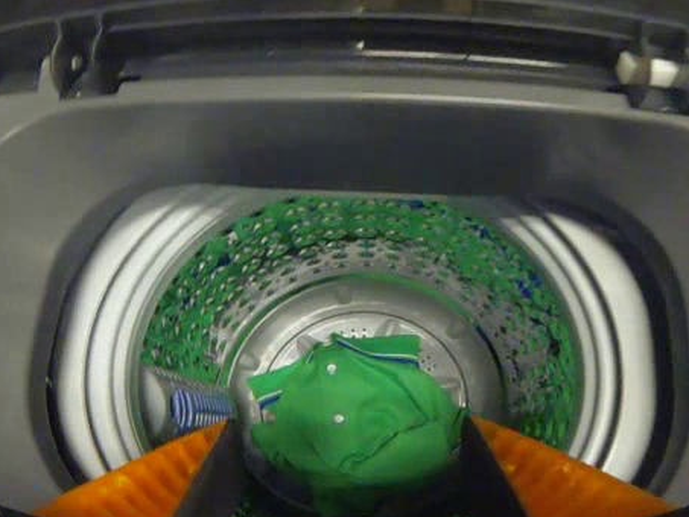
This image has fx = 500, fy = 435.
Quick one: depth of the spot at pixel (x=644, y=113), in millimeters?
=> 140 millimeters.
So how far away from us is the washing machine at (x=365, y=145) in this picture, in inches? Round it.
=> 7 inches from the camera.
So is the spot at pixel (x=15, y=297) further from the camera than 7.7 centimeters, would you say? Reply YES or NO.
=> YES
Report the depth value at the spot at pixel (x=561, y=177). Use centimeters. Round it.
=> 17 centimeters.
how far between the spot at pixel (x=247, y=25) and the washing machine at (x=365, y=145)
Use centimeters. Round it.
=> About 7 centimeters apart.
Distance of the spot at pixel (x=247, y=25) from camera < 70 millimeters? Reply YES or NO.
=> NO
